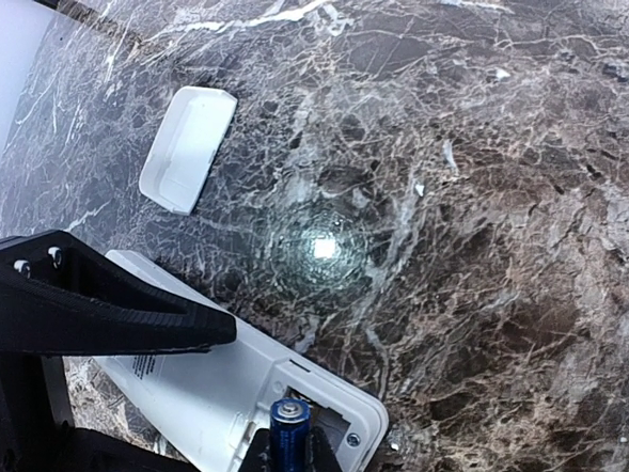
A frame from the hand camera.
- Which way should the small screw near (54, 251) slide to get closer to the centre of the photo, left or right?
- right
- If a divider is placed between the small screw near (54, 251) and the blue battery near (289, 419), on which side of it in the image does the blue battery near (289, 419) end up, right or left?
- right
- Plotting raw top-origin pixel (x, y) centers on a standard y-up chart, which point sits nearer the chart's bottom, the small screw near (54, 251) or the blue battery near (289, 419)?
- the small screw
